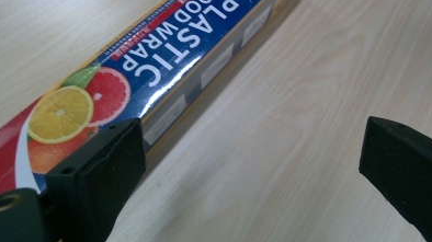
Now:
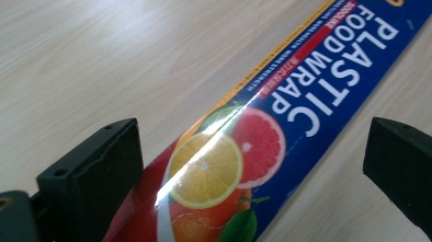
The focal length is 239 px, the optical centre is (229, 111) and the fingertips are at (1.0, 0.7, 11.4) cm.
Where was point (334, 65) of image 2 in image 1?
[180, 32]
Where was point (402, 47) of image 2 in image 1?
[240, 17]
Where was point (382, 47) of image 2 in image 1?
[223, 17]
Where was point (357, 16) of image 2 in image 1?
out of view
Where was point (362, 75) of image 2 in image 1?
[202, 39]
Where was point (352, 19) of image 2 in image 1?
out of view
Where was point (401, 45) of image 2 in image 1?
[240, 15]
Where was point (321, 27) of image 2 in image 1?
[174, 3]
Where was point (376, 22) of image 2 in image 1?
out of view
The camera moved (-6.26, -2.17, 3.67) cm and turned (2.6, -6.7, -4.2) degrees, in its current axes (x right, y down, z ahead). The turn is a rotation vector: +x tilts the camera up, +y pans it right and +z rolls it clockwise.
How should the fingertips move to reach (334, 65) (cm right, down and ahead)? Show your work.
Match in image 1: (180, 32)
Lens distortion: small
Without the rotation = (180, 32) rotated by (-2.6, 6.7, 4.2) degrees = (214, 43)
Parallax in x = 214 - 334 = -120 px
Pixels from centre = 214 - 229 = -15 px
Depth = (focal length * move right - pixels from centre * move ahead) / parallax = (239 * (-6.26) - (-15) * 3.67) / (-120) = (-1496.14 - (-55.05)) / (-120) = -1441.09 / (-120) = 12.0 cm
Right of the camera = (x - centre x) * depth / focal length = (334 - 229) * 12.0 / 239 = 5.3 cm
Down from the camera = (y - centre y) * depth / focal length = (65 - 111) * 12.0 / 239 = -2.3 cm
Offset = (right, down, depth) - fingertips = (5.3, -2.3, 12.0) - (1.0, 0.7, 11.4) = (4.3, -3.0, 0.6) cm
Would closing now pinch that exact spot? no
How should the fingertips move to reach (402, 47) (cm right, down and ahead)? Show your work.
Match in image 1: (240, 17)
Lens distortion: small
Without the rotation = (240, 17) rotated by (-2.6, 6.7, 4.2) degrees = (274, 30)
Parallax in x = 274 - 402 = -128 px
Pixels from centre = 274 - 229 = 45 px
Depth = (focal length * move right - pixels from centre * move ahead) / parallax = (239 * (-6.26) - 45 * 3.67) / (-128) = (-1496.14 - 165.15) / (-128) = -1661.29 / (-128) = 13.0 cm
Right of the camera ~ 9.6 cm
Down from the camera ~ -3.5 cm
Offset = (right, down, depth) - fingertips = (9.6, -3.5, 13.0) - (1.0, 0.7, 11.4) = (8.6, -4.2, 1.6) cm
Would closing now pinch that exact spot? no
